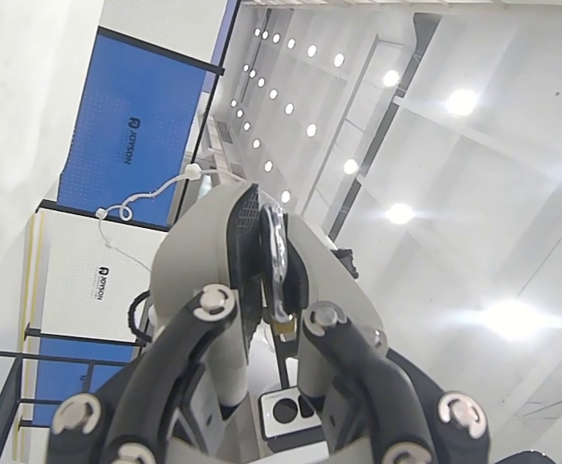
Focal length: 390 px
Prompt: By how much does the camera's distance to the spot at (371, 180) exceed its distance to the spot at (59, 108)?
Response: 9.55 m

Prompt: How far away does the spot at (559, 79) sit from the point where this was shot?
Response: 6.40 m

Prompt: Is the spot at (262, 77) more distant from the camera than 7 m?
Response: yes

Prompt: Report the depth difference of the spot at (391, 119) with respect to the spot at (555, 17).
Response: 3.52 m

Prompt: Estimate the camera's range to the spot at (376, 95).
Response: 10.21 m

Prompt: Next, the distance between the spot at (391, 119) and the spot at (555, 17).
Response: 4.10 m

